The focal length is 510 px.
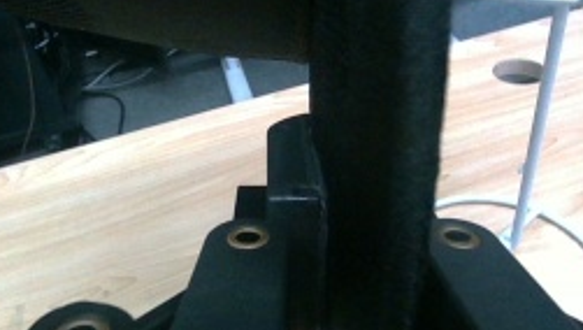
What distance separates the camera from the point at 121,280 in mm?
357

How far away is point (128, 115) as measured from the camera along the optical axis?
1679 millimetres

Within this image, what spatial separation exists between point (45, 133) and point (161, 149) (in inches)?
41.72

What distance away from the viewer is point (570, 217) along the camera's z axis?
0.348m

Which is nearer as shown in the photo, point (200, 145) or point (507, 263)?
point (507, 263)

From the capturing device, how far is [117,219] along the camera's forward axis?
1.335ft

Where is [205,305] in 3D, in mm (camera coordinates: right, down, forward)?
(-11, 17, 63)

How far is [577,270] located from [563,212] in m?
0.049

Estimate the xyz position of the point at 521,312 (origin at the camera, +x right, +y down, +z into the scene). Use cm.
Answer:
(2.8, 1.8, 6.2)

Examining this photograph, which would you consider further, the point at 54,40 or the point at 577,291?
the point at 54,40

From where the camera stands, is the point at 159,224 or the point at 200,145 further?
the point at 200,145

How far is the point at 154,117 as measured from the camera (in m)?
1.646

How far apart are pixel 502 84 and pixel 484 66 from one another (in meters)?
0.040

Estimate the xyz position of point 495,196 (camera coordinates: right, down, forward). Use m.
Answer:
(0.148, 0.022, 0.372)

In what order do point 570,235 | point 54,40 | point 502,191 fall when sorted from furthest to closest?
point 54,40, point 502,191, point 570,235

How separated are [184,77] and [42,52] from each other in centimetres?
48.8

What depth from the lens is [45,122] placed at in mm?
1355

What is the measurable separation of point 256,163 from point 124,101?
1456 mm

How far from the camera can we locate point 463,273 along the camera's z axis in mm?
70

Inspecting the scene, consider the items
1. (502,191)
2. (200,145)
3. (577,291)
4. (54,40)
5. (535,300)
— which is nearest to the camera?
(535,300)

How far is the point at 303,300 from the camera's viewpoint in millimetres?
84

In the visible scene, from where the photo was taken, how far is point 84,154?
48.5 centimetres

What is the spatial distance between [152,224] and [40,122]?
3.653 feet
